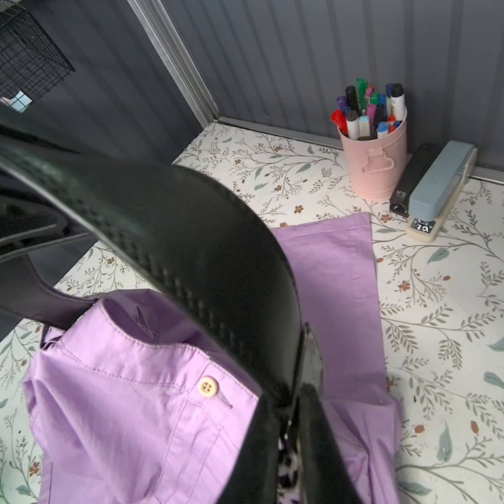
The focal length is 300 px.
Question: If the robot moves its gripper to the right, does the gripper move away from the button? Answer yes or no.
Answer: yes

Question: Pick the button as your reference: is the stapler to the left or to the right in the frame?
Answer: right

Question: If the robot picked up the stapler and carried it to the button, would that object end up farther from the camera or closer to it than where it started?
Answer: closer

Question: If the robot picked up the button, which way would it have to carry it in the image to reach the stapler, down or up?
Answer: up

